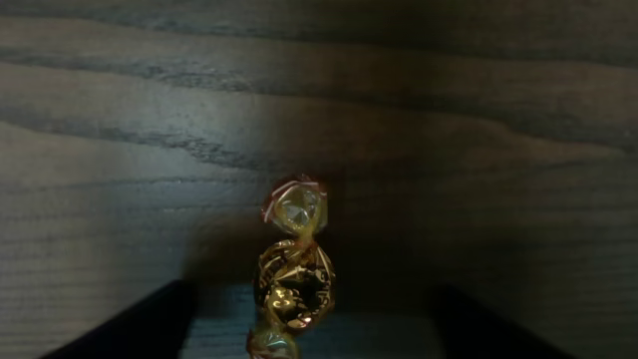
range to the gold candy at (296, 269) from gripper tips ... 21 mm.
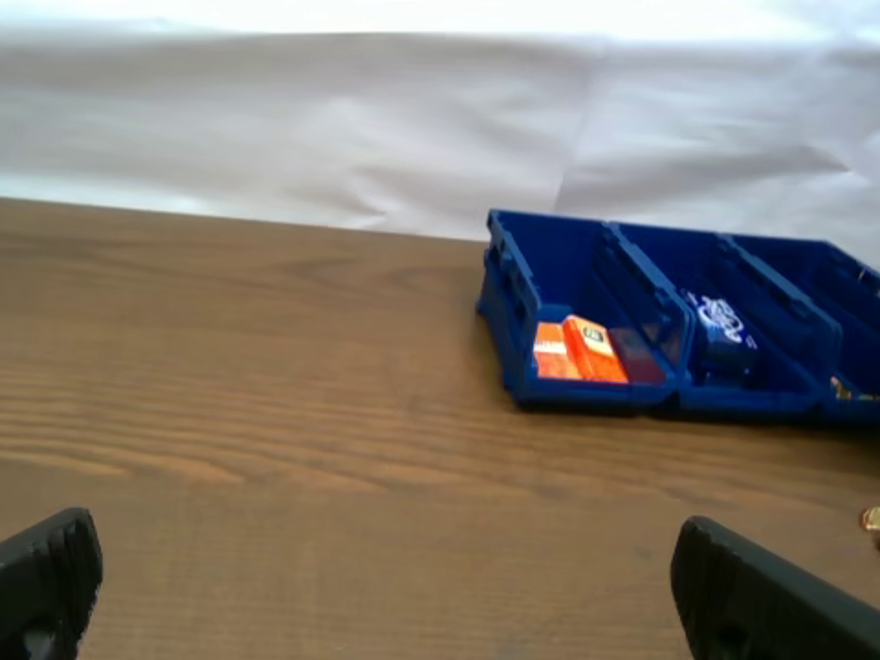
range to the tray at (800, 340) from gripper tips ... 409 mm.
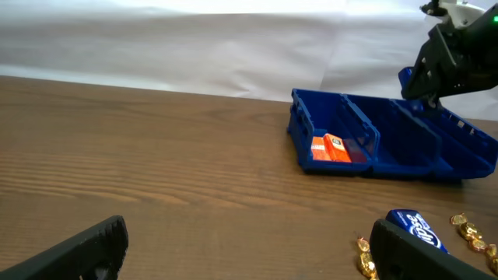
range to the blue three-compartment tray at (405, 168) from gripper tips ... 384 mm.
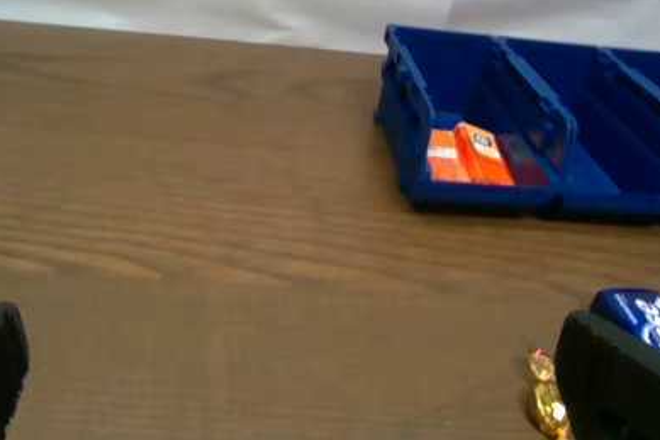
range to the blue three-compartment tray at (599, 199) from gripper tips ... 368 mm.
